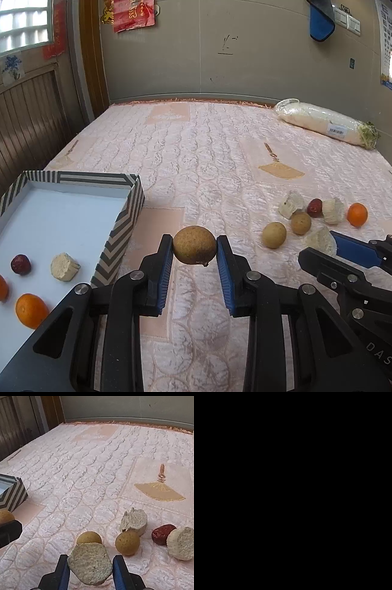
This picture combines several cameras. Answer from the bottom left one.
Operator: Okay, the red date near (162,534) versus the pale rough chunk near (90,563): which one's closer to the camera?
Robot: The pale rough chunk.
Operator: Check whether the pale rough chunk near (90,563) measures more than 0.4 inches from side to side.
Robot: Yes.
